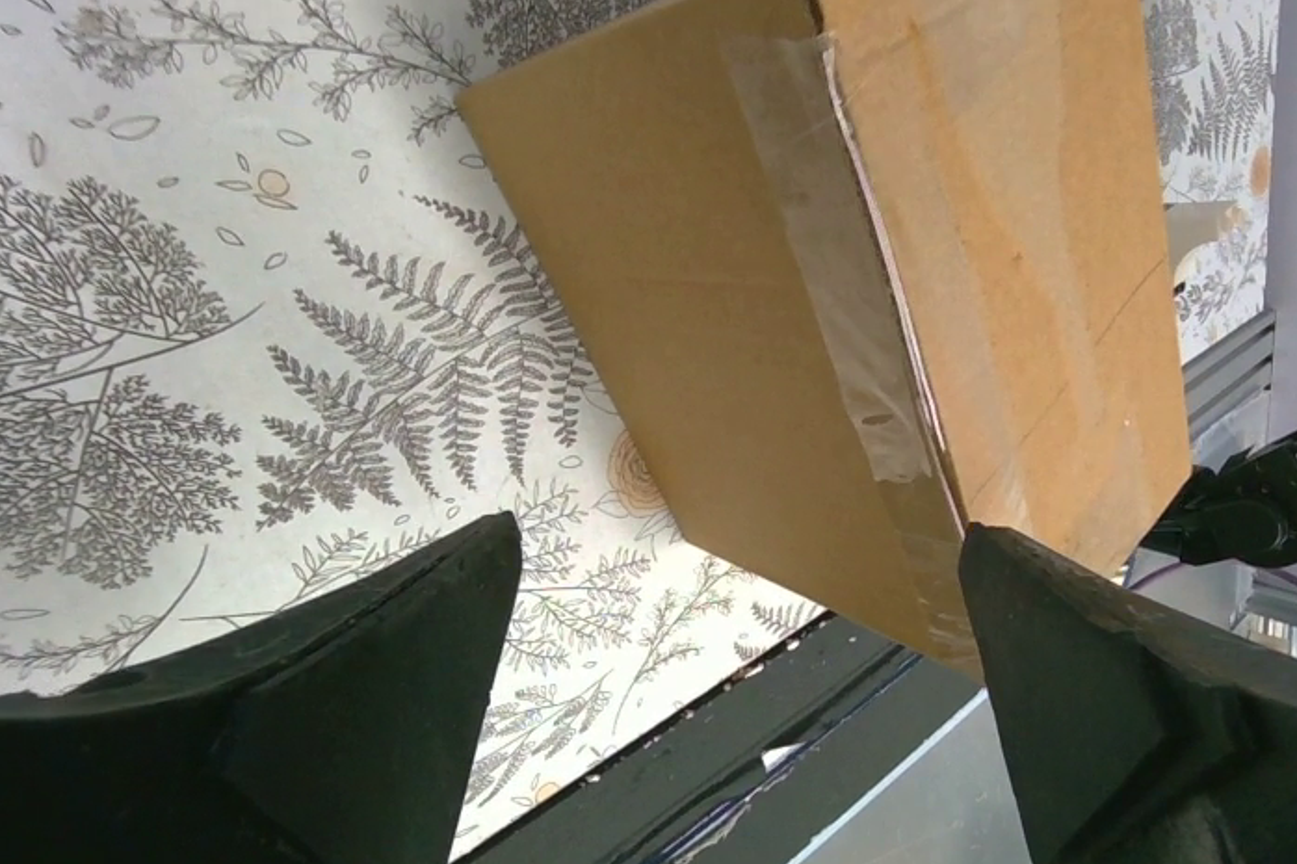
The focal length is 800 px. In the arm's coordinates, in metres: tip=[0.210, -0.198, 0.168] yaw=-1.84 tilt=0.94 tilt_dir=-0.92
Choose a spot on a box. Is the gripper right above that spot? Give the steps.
Box: pixel (829, 179)
Where the gripper would land: (449, 432)
Offset right in the picture ≈ 0.024 m
Offset up in the picture ≈ 0.068 m
Picture right, in the arm's axes = (cos(yaw), sin(yaw)) = (cos(-1.84), sin(-1.84)) = (-0.266, -0.964)
Picture up, in the arm's axes = (-sin(yaw), cos(yaw)) = (0.964, -0.266)
Move = offset right × picture right + offset up × picture up = 0.024 × (-0.266, -0.964) + 0.068 × (0.964, -0.266) = (0.059, -0.041) m
Target = tip + move = (0.210, -0.198) + (0.059, -0.041) = (0.269, -0.239) m
Distance to move = √(0.059² + (-0.041)²) = 0.072 m
Lined up (within 0.02 m)? 0.072 ≥ 0.02, so no
